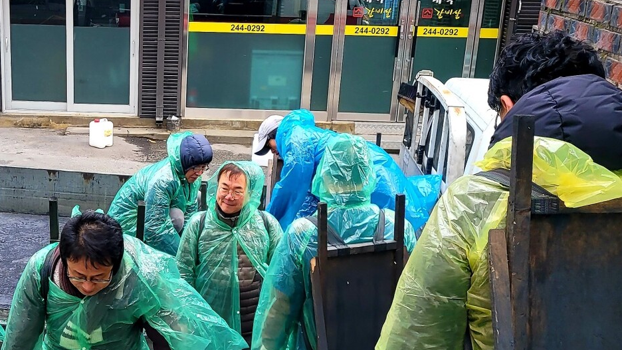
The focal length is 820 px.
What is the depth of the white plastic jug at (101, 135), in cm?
986.7
